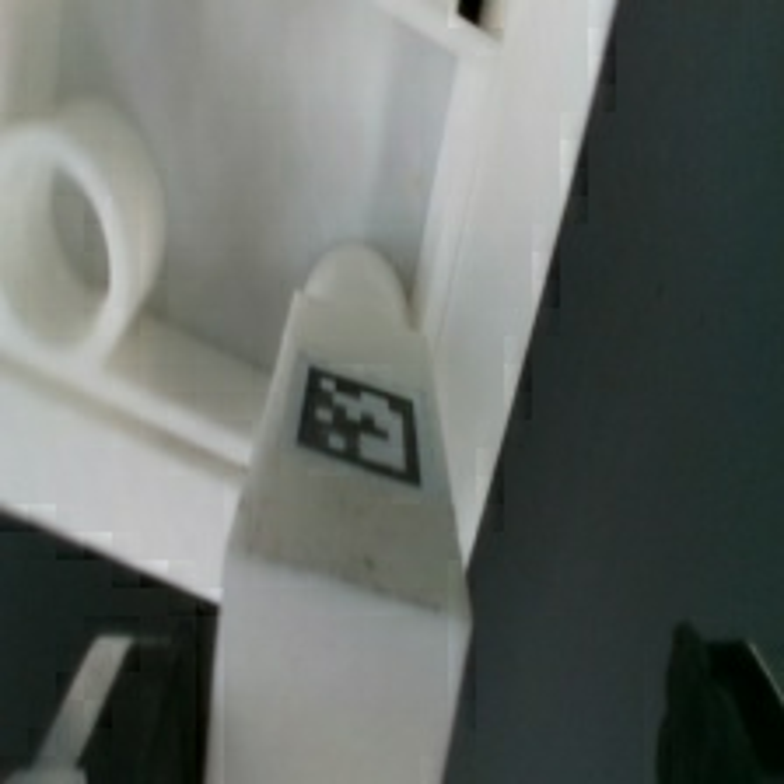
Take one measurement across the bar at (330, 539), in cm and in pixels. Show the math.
Physical size ≈ 3.1 cm
Edges: (234, 531), (457, 550)
Size in pixels = √((457 - 234)² + (550 - 531)²) = 224 px
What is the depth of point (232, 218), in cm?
14.9
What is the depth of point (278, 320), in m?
0.156
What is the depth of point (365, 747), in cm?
7.4
